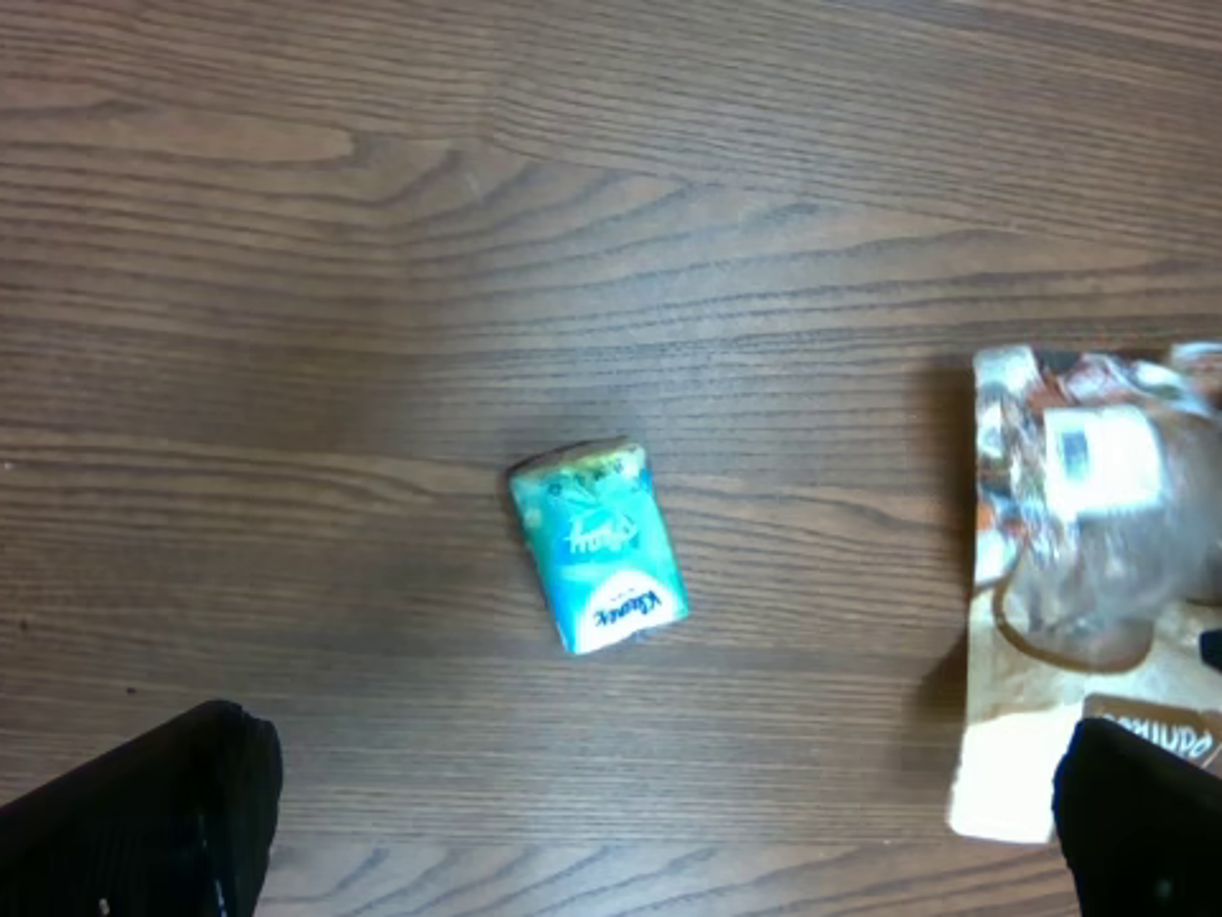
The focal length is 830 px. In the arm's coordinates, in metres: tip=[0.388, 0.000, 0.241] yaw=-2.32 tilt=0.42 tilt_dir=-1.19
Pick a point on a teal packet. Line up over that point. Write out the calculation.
Teal packet: pixel (586, 500)
Spot straight below the gripper: (548, 509)
Gap right in the picture ≈ 0.014 m
Gap up in the picture ≈ 0.003 m
Picture right, in the arm's axes = (cos(yaw), sin(yaw)) = (cos(-2.32), sin(-2.32)) = (-0.681, -0.732)
Picture up, in the arm's axes = (-sin(yaw), cos(yaw)) = (0.732, -0.681)
Move = gap right × picture right + gap up × picture up = 0.014 × (-0.681, -0.732) + 0.003 × (0.732, -0.681) = (-0.007, -0.012) m
Goal = tip + move = (0.388, 0.000) + (-0.007, -0.012) = (0.381, -0.012) m
Distance to move = √((-0.007)² + (-0.012)²) = 0.014 m
Lined up to begin with (within 0.02 m)? 0.014 < 0.02, so yes
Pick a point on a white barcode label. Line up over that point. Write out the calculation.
White barcode label: pixel (1106, 472)
Spot straight below the gripper: (548, 509)
Gap right in the picture ≈ 0.229 m
Gap up in the picture ≈ 0.014 m
Picture right, in the arm's axes = (cos(yaw), sin(yaw)) = (cos(-2.32), sin(-2.32)) = (-0.681, -0.732)
Picture up, in the arm's axes = (-sin(yaw), cos(yaw)) = (0.732, -0.681)
Move = gap right × picture right + gap up × picture up = 0.229 × (-0.681, -0.732) + 0.014 × (0.732, -0.681) = (-0.146, -0.177) m
Goal = tip + move = (0.388, 0.000) + (-0.146, -0.177) = (0.242, -0.177) m
Distance to move = √((-0.146)² + (-0.177)²) = 0.229 m
Lined up to begin with (within 0.02 m)? 0.229 ≥ 0.02, so no
